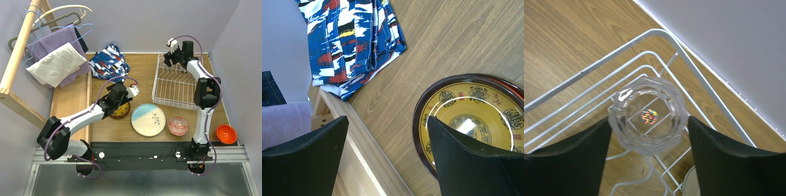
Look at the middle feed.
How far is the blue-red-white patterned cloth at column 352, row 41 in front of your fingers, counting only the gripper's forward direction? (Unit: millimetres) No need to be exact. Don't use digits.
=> two hundred thirty-four millimetres
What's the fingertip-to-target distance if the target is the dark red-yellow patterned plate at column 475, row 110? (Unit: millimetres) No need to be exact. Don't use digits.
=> one hundred seventeen millimetres
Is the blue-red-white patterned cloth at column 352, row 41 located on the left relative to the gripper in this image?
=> yes
